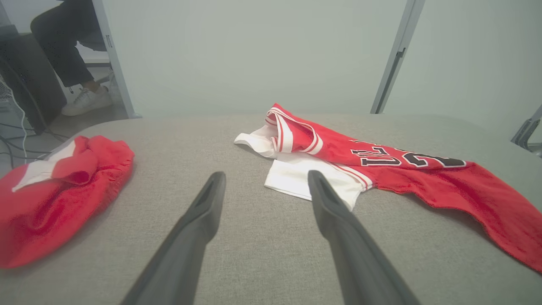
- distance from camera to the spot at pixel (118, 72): 69.7 centimetres
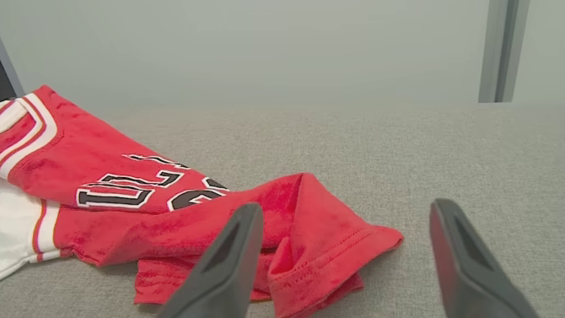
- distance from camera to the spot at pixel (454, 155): 35.6 centimetres
